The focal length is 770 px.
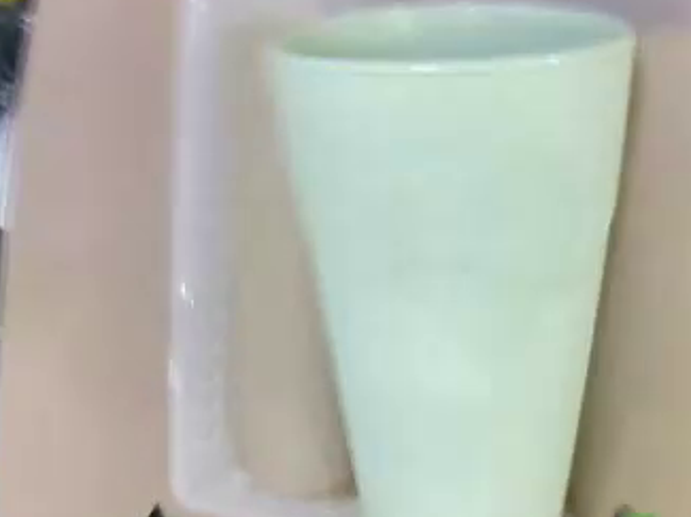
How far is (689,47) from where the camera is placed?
189 millimetres

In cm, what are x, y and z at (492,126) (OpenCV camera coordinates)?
(3.1, -2.8, 16.2)

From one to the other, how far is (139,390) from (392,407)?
0.661 feet

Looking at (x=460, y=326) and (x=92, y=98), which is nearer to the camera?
(x=460, y=326)

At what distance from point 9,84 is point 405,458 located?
497mm

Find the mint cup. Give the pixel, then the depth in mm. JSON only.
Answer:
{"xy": [453, 277], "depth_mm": 178}

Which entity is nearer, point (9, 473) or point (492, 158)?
point (492, 158)

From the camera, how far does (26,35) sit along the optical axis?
56.9 centimetres

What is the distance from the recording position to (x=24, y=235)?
1.297 feet

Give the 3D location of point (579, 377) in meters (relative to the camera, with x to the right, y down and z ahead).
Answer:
(0.063, 0.032, 0.201)

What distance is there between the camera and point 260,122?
0.236 metres

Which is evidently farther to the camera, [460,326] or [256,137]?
[256,137]

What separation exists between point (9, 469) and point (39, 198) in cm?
15.0

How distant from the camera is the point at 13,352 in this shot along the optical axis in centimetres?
39.5

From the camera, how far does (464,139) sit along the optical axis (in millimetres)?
164

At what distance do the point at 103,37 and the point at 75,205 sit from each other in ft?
0.291

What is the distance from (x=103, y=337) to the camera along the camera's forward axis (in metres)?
0.373

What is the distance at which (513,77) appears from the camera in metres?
0.158
